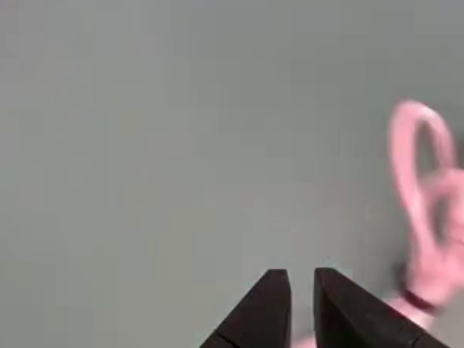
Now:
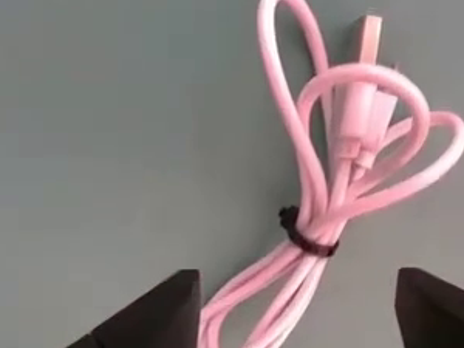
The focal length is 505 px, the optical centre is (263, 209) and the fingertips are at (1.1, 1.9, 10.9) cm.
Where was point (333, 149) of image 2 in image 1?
[446, 229]
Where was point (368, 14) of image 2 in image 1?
out of view
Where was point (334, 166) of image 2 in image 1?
[447, 241]
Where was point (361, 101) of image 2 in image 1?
out of view
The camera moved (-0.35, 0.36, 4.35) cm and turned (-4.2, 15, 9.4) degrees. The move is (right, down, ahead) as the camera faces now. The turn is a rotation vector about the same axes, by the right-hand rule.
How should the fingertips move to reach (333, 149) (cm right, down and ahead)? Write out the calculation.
Match in image 1: (446, 229)
Lens distortion: small
Corrected for the turn = (446, 229) rotated by (4.2, -15, -9.4) degrees = (305, 174)
Disparity in x = 305 - 333 = -28 px
Pixels from centre = 305 - 263 = 42 px
Depth = (focal length * move right - pixels from centre * move ahead) / disparity = (505 * (-0.35) - 42 * 4.35) / (-28) = (-176.75 - 182.7) / (-28) = -359.45 / (-28) = 12.8 cm
Right of the camera = (x - centre x) * depth / focal length = (333 - 263) * 12.8 / 505 = 1.8 cm
Down from the camera = (y - centre y) * depth / focal length = (149 - 209) * 12.8 / 505 = -1.5 cm
From the fingertips = (right, down, depth) - fingertips = (1.8, -1.5, 12.8) - (1.1, 1.9, 10.9) = (0.7, -3.4, 1.9) cm
Between the fingers? no
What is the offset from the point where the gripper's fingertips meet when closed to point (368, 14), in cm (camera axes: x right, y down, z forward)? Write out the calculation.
Match in image 1: out of view, so can't triangulate
Depth ≈ 12.8 cm
Right of the camera = (x - centre x) * depth / focal length = (368 - 263) * 12.8 / 505 = 2.7 cm
Down from the camera = (y - centre y) * depth / focal length = (14 - 209) * 12.8 / 505 = -4.9 cm
From the fingertips = (right, down, depth) - fingertips = (2.7, -4.9, 12.8) - (1.1, 1.9, 10.9) = (1.6, -6.8, 1.9) cm
Between the fingers? no
